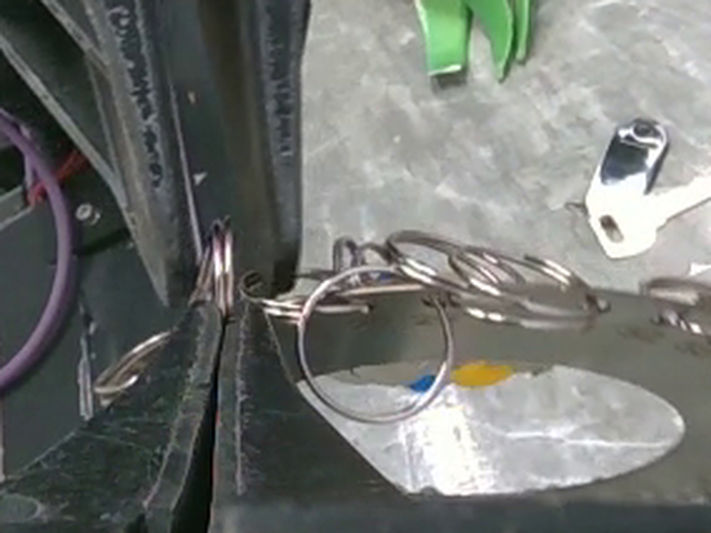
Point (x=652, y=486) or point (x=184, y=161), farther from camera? Point (x=652, y=486).
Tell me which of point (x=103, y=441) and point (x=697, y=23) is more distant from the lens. Point (x=697, y=23).
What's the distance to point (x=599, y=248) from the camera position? Approx. 400 mm.
